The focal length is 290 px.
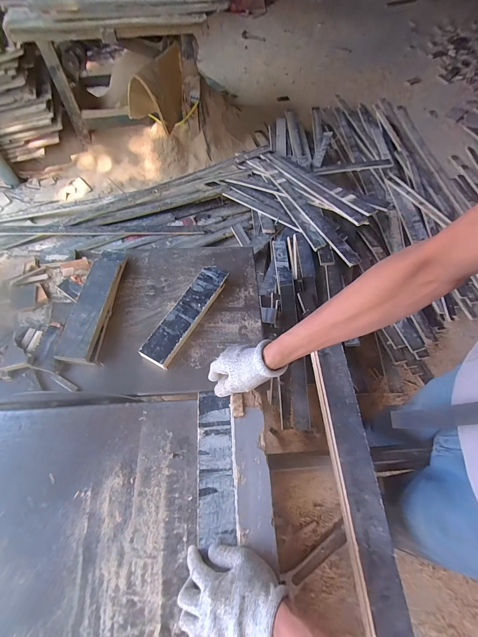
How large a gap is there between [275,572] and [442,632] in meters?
1.186

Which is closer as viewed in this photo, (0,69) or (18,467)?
(18,467)

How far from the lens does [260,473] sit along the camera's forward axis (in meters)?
0.480

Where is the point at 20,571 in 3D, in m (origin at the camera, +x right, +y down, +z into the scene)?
(-0.337, 0.390, 0.447)

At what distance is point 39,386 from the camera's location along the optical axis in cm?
56.3

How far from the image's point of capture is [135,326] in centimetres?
63.9

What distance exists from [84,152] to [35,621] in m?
2.016

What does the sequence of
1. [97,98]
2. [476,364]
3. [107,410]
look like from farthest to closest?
1. [97,98]
2. [107,410]
3. [476,364]

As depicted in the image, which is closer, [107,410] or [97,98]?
[107,410]

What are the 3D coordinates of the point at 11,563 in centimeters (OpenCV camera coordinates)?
(-35.3, 38.0, 45.1)

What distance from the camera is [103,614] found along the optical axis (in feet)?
1.437

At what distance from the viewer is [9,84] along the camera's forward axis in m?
1.269

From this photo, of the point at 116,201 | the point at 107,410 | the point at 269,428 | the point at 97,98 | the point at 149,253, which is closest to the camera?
the point at 107,410

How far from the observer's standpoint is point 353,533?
502 mm

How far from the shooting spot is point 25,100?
1348 millimetres

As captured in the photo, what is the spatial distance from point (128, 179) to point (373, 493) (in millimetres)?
1968

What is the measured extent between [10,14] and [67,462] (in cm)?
151.6

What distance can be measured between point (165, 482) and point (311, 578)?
13.02 inches

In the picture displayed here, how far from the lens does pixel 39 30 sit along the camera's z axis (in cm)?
107.1

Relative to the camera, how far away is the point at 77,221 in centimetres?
153.2

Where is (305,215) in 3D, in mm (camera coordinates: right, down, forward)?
(346, -534, 1506)

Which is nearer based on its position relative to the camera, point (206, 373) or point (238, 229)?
point (206, 373)

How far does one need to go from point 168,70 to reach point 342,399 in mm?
1669
